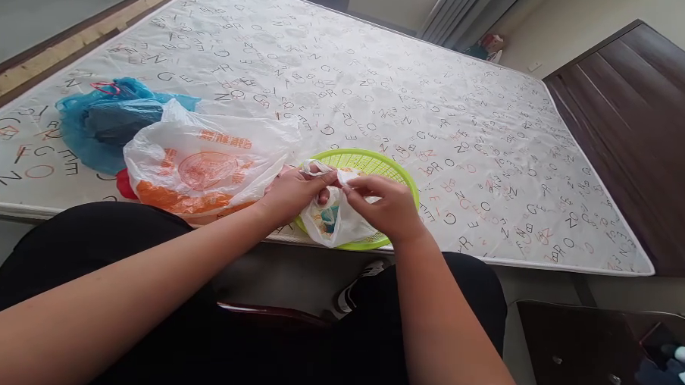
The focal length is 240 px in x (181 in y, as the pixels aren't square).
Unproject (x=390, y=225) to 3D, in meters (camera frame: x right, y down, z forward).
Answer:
(0.063, 0.055, 0.313)

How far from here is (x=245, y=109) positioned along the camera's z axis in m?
0.701

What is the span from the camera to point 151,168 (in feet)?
1.660

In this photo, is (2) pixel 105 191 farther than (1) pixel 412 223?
Yes

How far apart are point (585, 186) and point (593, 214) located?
182 millimetres

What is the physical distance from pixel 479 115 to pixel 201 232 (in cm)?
121.3

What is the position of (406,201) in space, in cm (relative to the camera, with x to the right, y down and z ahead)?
(8.3, 1.4, 30.4)

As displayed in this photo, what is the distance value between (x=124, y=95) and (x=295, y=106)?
0.416m

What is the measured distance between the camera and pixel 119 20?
65.1cm

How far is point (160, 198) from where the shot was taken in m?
0.499

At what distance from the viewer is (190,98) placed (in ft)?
2.067

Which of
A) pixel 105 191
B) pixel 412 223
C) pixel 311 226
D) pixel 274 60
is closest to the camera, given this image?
pixel 412 223

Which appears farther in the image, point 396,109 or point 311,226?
point 396,109

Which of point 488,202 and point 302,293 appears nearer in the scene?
point 488,202

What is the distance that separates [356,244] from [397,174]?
20.9cm

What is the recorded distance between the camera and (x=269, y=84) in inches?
30.29

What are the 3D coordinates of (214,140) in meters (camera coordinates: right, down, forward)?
(-0.307, -0.169, 0.572)

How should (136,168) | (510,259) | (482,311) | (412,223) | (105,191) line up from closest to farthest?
(412,223) → (482,311) → (136,168) → (105,191) → (510,259)

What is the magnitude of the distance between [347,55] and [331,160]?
0.845 meters

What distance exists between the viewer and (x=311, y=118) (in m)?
0.756

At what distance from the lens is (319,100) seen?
0.797 m

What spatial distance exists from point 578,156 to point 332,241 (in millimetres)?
1492

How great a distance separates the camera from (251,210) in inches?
12.72
